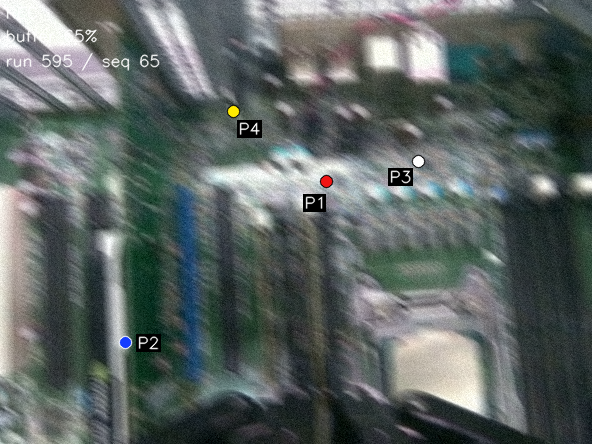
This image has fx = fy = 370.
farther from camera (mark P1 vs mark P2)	mark P1
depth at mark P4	188 mm
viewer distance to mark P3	188 mm
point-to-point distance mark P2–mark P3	155 mm
